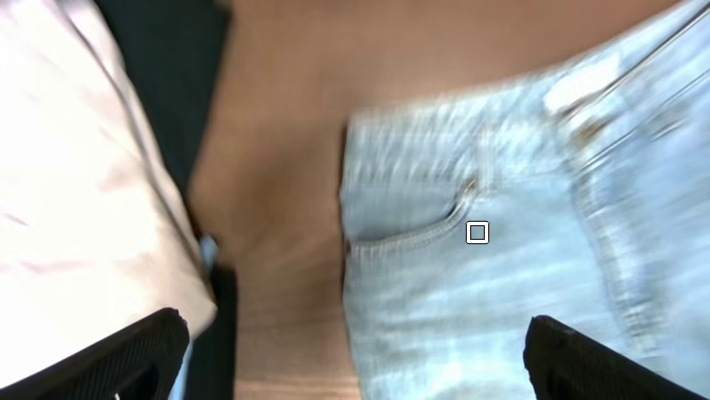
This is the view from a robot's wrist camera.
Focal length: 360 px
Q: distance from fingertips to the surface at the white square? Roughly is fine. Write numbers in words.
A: Twenty-two centimetres.
